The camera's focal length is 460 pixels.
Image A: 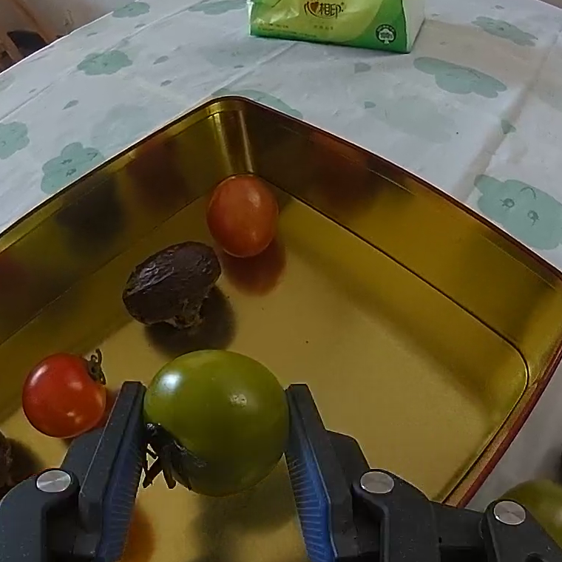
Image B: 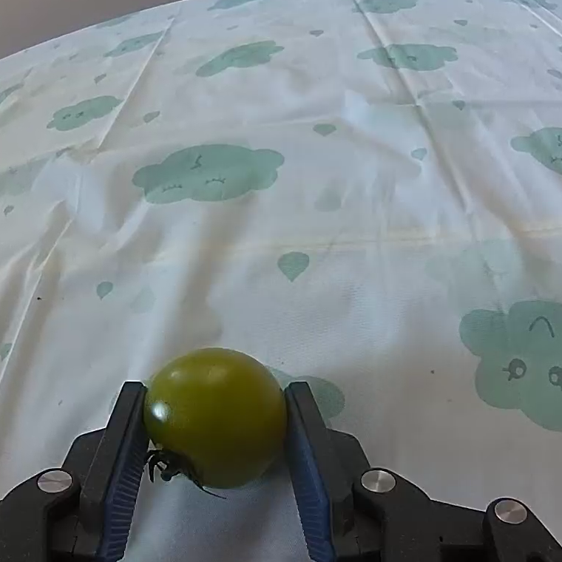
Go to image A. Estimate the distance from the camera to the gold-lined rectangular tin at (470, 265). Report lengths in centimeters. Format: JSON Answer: {"value_cm": 14.3}
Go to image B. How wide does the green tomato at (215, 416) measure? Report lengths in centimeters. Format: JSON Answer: {"value_cm": 3.4}
